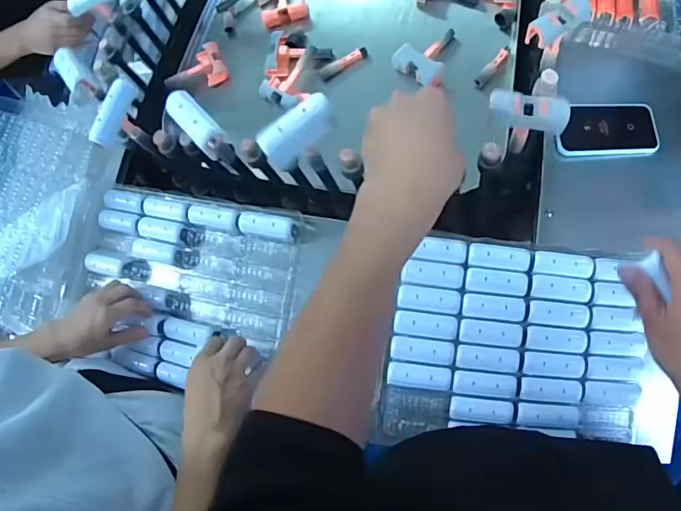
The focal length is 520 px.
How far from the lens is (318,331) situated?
0.344 metres

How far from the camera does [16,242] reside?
67.1cm

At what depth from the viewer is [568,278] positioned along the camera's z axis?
0.596m

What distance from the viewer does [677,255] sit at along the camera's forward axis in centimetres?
35.6

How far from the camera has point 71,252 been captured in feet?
2.404

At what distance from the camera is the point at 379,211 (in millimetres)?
349

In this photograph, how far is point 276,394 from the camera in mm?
346

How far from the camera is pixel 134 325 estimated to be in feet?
2.232

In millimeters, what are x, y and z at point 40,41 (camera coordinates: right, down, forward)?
(-510, -321, 687)

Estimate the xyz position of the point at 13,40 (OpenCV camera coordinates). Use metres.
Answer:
(-0.564, -0.324, 0.672)

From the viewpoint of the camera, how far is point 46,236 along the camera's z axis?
0.697m

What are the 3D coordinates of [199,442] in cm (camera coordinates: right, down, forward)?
(-14.9, 18.7, 48.7)
